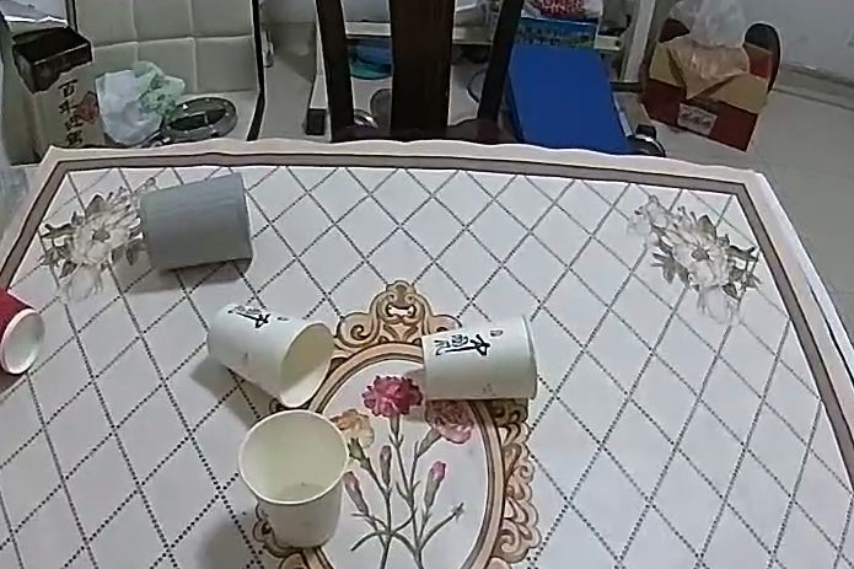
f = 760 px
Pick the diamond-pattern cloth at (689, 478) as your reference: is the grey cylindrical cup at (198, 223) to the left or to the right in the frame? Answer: left
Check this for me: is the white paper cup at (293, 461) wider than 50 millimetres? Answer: yes
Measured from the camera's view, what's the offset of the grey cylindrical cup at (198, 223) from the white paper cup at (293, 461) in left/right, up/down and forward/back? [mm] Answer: left by 117, then up by 204, then forward by 161
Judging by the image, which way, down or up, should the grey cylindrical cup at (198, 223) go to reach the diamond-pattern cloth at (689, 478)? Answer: down
